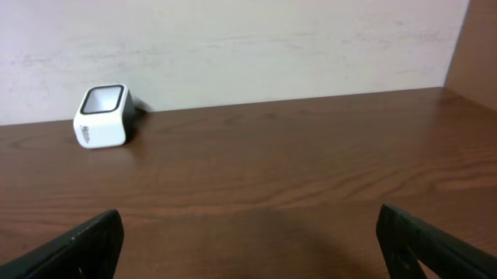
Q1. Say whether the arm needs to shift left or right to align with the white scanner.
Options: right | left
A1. left

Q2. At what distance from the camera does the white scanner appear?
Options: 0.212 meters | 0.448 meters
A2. 0.448 meters

